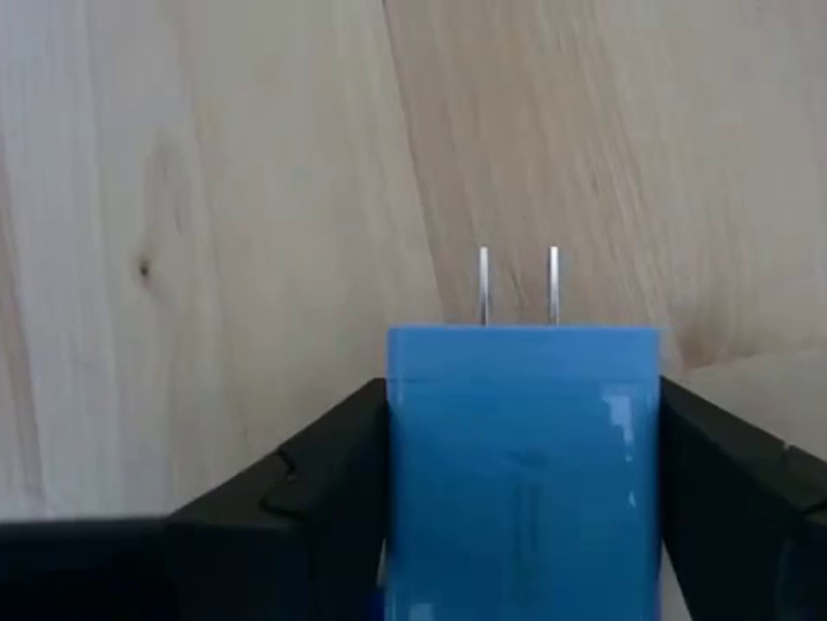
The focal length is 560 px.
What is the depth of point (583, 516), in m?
0.089
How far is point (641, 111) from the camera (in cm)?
12.1
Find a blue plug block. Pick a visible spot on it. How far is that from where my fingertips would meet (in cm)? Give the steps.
Where the fingertips would meet: at (523, 402), depth: about 10.9 cm
Blue plug block: at (526, 399), depth: about 9.0 cm
Ahead = object depth - fingertip depth = 9.0 - 10.9 = -1.9 cm
Right of the fingertips: about -0.1 cm
Down from the fingertips: about -0.4 cm
Total distance = sqrt(ahead^2 + right^2 + down^2) = sqrt((-1.9)^2 + (-0.1)^2 + (-0.4)^2) = 1.9 cm
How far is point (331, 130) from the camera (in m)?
0.125
